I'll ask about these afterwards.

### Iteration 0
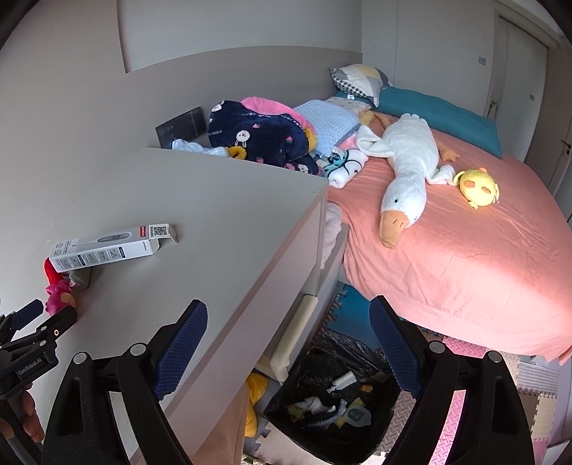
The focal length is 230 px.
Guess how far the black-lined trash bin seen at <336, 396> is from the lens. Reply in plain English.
Roughly 656 millimetres from the viewpoint.

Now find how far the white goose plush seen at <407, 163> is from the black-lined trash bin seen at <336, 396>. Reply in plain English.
Around 879 millimetres, point to point.

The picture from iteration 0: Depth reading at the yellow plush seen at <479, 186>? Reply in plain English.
Maybe 671 millimetres.

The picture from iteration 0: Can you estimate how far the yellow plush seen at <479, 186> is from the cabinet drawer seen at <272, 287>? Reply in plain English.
931 millimetres or so.


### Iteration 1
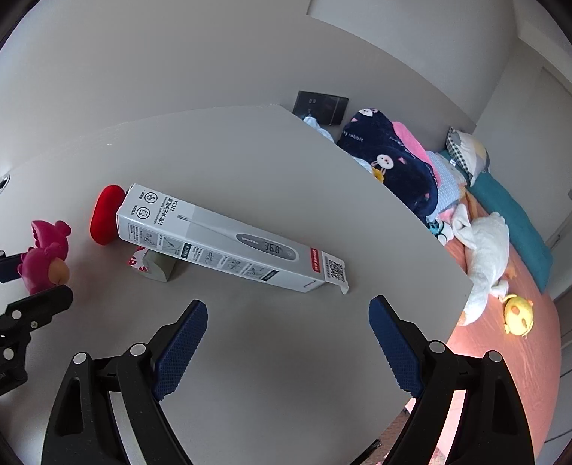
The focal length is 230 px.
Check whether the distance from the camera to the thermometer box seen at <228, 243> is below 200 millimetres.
Yes

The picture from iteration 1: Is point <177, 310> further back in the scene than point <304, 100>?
No

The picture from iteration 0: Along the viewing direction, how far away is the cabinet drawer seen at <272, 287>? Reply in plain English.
Close to 256 millimetres.

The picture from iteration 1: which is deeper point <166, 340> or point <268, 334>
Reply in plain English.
Point <268, 334> is the more distant one.

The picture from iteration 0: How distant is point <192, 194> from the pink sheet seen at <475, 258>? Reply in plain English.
Approximately 795 millimetres.

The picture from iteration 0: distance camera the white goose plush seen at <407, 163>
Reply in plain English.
Roughly 730 millimetres.

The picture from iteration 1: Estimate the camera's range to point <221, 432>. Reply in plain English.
Close to 95 millimetres.

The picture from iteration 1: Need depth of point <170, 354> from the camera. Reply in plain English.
71 millimetres or so.

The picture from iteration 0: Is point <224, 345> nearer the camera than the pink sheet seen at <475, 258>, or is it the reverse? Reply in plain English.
I'd say point <224, 345>.

